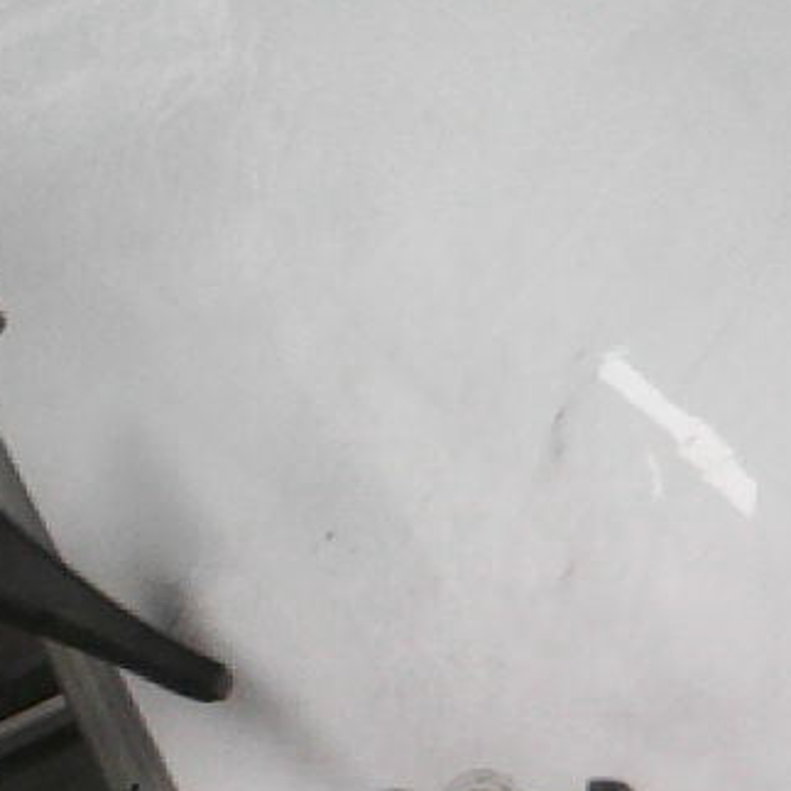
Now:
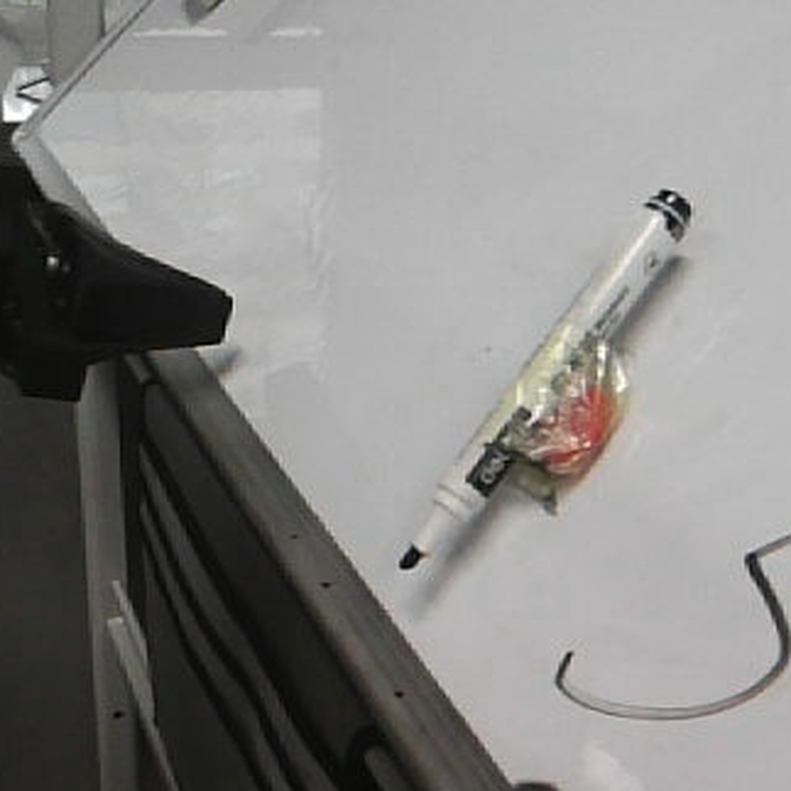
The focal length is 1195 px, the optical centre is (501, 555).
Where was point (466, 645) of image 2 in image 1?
out of view
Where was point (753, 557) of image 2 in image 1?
out of view
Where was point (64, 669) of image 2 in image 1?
hidden
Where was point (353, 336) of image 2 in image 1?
[169, 455]
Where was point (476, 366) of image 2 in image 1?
[324, 553]
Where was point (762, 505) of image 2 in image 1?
out of view
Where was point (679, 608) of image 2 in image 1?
out of view
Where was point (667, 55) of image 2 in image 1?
[518, 27]
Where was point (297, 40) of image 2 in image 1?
out of view
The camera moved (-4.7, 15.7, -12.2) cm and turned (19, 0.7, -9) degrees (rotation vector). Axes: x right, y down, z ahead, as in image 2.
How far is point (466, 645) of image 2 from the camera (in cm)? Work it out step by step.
Same point in image 1: out of view, so can't triangulate
Depth by eye ≈ 34.7 cm
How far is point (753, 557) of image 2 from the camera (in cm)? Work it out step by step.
Same point in image 1: out of view, so can't triangulate
Depth by eye ≈ 30.2 cm
